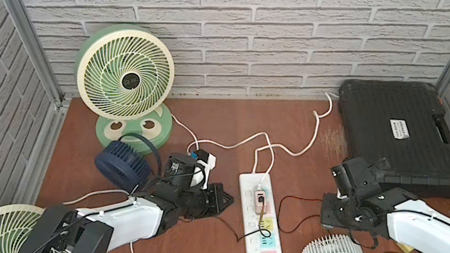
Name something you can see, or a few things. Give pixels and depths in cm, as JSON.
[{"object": "black tool case", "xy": [401, 120], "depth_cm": 107.9}, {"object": "navy blue small fan", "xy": [121, 164], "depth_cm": 92.4}]
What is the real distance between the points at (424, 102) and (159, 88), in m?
0.740
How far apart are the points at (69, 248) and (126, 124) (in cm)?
61.9
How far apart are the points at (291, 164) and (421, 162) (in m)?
0.322
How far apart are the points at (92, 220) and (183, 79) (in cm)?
74.4
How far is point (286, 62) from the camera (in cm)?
116.8
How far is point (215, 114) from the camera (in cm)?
119.2
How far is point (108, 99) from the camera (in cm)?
94.3
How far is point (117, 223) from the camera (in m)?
0.558
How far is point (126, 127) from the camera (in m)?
1.111
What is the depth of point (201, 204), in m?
0.821
